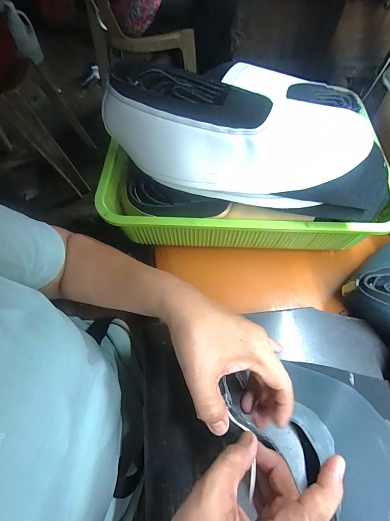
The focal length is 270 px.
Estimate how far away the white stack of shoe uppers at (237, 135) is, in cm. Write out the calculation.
Endpoints: (102, 99), (367, 156)
Real size ≈ 30.7 cm
Apparent size = sqrt((367 - 102)^2 + (156 - 99)^2) = 271 px
Depth = focal length * real size / apparent size = 270 * 30.7 / 271 = 30.6 cm
